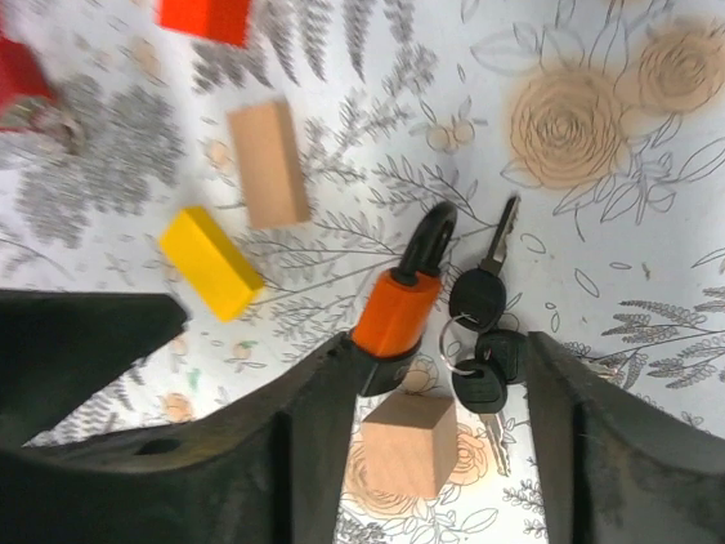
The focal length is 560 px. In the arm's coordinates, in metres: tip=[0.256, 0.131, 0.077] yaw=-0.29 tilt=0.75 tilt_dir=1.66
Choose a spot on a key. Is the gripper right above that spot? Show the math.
Key: at (477, 295)
Spot straight below the gripper: (502, 293)
Offset right in the image ~ -0.010 m
Offset up in the image ~ -0.002 m
Image right, in the arm's axes = (cos(yaw), sin(yaw)) = (cos(-0.29), sin(-0.29)) = (0.958, -0.286)
Image up, in the arm's axes = (-sin(yaw), cos(yaw)) = (0.286, 0.958)
Move = offset right * image right + offset up * image up = -0.010 * (0.958, -0.286) + (-0.002) * (0.286, 0.958) = (-0.010, 0.001) m
New position = tip + move = (0.256, 0.131) + (-0.010, 0.001) = (0.246, 0.132) m
Length of the move = sqrt((-0.010)**2 + 0.001**2) = 0.010 m
Lined up (within 0.02 m)? 0.010 < 0.02, so yes
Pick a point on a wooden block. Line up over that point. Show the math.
Wooden block: at (408, 428)
Spot straight below the gripper: (502, 293)
Offset right in the image ~ -0.030 m
Offset up in the image ~ -0.050 m
Image right, in the arm's axes = (cos(yaw), sin(yaw)) = (cos(-0.29), sin(-0.29)) = (0.958, -0.286)
Image up, in the arm's axes = (-sin(yaw), cos(yaw)) = (0.286, 0.958)
Move = offset right * image right + offset up * image up = -0.030 * (0.958, -0.286) + (-0.050) * (0.286, 0.958) = (-0.043, -0.039) m
New position = tip + move = (0.256, 0.131) + (-0.043, -0.039) = (0.213, 0.092) m
Length of the move = sqrt((-0.043)**2 + (-0.039)**2) = 0.058 m
Lined up to begin with (within 0.02 m)? 0.058 >= 0.02, so no
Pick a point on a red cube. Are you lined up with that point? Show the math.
Red cube: at (204, 5)
Spot straight below the gripper: (502, 293)
Offset right in the image ~ -0.112 m
Offset up in the image ~ 0.109 m
Image right, in the arm's axes = (cos(yaw), sin(yaw)) = (cos(-0.29), sin(-0.29)) = (0.958, -0.286)
Image up, in the arm's axes = (-sin(yaw), cos(yaw)) = (0.286, 0.958)
Move = offset right * image right + offset up * image up = -0.112 * (0.958, -0.286) + 0.109 * (0.286, 0.958) = (-0.076, 0.136) m
New position = tip + move = (0.256, 0.131) + (-0.076, 0.136) = (0.180, 0.267) m
Length of the move = sqrt((-0.076)**2 + 0.136**2) = 0.156 m
Lined up (within 0.02 m)? 0.156 >= 0.02, so no
